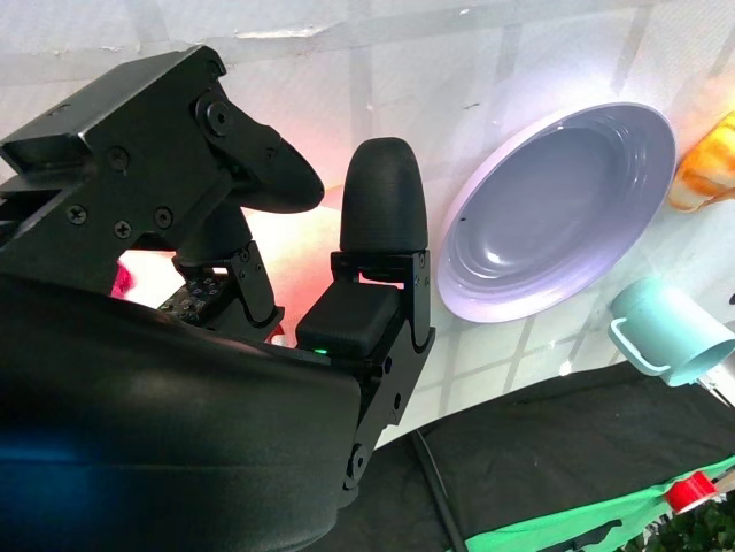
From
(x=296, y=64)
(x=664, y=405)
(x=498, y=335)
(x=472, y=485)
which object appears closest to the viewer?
(x=296, y=64)

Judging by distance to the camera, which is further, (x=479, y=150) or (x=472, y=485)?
(x=472, y=485)

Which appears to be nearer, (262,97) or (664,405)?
(262,97)

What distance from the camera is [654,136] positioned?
29.9 cm

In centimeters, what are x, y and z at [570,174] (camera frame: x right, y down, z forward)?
(14.7, -7.8, 33.2)

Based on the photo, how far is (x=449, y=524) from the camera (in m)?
0.695

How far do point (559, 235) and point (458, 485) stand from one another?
531mm

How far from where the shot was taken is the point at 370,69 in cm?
23.4

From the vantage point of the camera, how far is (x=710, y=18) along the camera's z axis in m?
0.298

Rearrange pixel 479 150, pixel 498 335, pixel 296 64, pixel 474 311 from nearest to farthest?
pixel 296 64, pixel 479 150, pixel 474 311, pixel 498 335

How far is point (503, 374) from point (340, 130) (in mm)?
389

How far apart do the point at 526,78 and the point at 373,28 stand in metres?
0.108

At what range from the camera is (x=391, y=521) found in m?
0.703

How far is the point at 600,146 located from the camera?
1.039ft

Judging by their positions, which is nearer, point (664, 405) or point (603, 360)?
point (603, 360)

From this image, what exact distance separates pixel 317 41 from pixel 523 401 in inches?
32.29

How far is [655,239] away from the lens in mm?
444

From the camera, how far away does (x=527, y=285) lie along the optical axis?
0.401 meters

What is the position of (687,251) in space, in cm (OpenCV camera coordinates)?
(34.3, -3.0, 48.5)

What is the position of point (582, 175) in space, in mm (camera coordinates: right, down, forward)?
(158, -78, 336)

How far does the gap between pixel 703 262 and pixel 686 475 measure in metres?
0.543

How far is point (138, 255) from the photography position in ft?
0.826

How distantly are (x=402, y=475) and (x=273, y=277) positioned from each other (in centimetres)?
56.4
